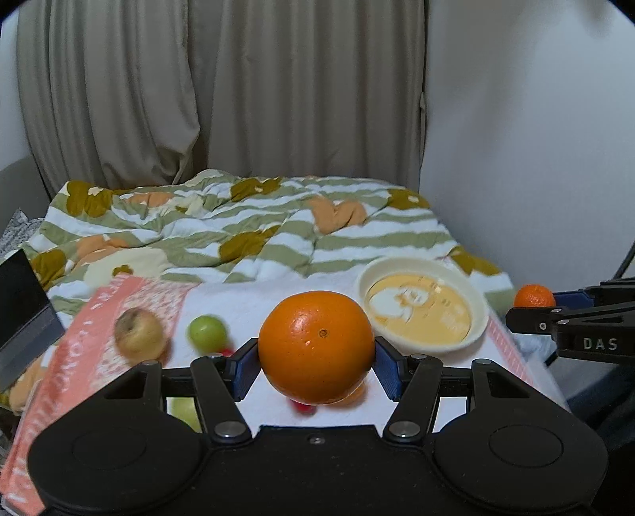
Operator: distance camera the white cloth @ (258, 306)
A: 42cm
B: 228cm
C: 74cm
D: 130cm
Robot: A
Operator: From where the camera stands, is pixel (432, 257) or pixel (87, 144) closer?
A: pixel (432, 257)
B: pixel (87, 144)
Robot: A
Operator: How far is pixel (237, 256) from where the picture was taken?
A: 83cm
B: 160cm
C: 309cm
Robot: A
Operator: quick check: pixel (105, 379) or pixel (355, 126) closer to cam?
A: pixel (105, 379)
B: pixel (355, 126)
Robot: A
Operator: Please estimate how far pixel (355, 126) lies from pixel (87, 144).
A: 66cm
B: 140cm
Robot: B
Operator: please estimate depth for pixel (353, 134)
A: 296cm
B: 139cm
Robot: B
